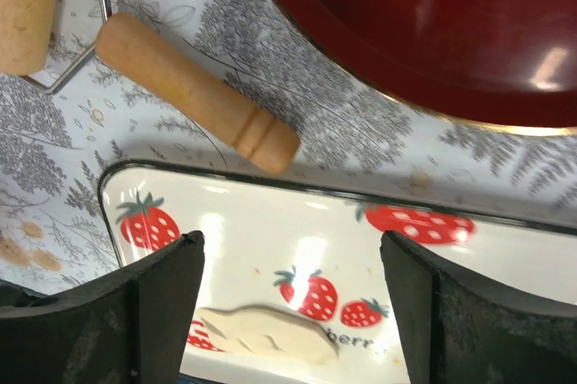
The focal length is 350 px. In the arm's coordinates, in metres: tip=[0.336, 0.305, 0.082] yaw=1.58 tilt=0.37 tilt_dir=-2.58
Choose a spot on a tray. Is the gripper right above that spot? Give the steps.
Tray: at (282, 228)
Spot straight below the gripper: (318, 158)
Gap right in the picture ≈ -0.024 m
Gap up in the picture ≈ -0.057 m
Picture right, in the arm's axes = (cos(yaw), sin(yaw)) = (cos(1.58), sin(1.58)) = (-0.009, 1.000)
Picture up, in the arm's axes = (-sin(yaw), cos(yaw)) = (-1.000, -0.009)
Move = gap right · picture right + gap up · picture up = -0.024 · (-0.009, 1.000) + (-0.057) · (-1.000, -0.009) = (0.057, -0.023) m
Goal = tip + move = (0.336, 0.305) + (0.057, -0.023) = (0.393, 0.282) m
Distance to move = √(0.057² + (-0.023)²) = 0.061 m
Lined up (within 0.02 m)? 0.061 ≥ 0.02, so no
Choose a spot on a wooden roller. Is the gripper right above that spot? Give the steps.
Wooden roller: at (131, 48)
Spot straight below the gripper: (318, 158)
Gap right in the picture ≈ -0.092 m
Gap up in the picture ≈ 0.066 m
Picture right, in the arm's axes = (cos(yaw), sin(yaw)) = (cos(1.58), sin(1.58)) = (-0.009, 1.000)
Picture up, in the arm's axes = (-sin(yaw), cos(yaw)) = (-1.000, -0.009)
Move = gap right · picture right + gap up · picture up = -0.092 · (-0.009, 1.000) + 0.066 · (-1.000, -0.009) = (-0.065, -0.093) m
Goal = tip + move = (0.336, 0.305) + (-0.065, -0.093) = (0.271, 0.212) m
Distance to move = √((-0.065)² + (-0.093)²) = 0.113 m
Lined up (within 0.02 m)? 0.113 ≥ 0.02, so no
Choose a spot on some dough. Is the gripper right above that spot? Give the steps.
Dough: at (256, 331)
Spot straight below the gripper: (318, 158)
Gap right in the picture ≈ -0.051 m
Gap up in the picture ≈ -0.180 m
Picture right, in the arm's axes = (cos(yaw), sin(yaw)) = (cos(1.58), sin(1.58)) = (-0.009, 1.000)
Picture up, in the arm's axes = (-sin(yaw), cos(yaw)) = (-1.000, -0.009)
Move = gap right · picture right + gap up · picture up = -0.051 · (-0.009, 1.000) + (-0.180) · (-1.000, -0.009) = (0.180, -0.049) m
Goal = tip + move = (0.336, 0.305) + (0.180, -0.049) = (0.516, 0.256) m
Distance to move = √(0.180² + (-0.049)²) = 0.187 m
Lined up (within 0.02 m)? 0.187 ≥ 0.02, so no
